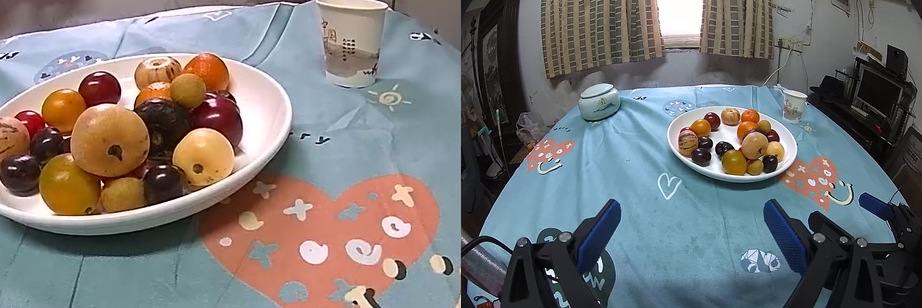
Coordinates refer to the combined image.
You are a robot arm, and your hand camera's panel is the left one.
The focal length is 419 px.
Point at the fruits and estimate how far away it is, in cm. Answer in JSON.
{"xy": [118, 137], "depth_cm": 23.2}
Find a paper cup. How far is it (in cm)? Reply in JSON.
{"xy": [349, 42], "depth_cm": 35.5}
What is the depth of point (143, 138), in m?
0.239
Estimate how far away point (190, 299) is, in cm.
21.4
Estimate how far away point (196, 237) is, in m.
0.250
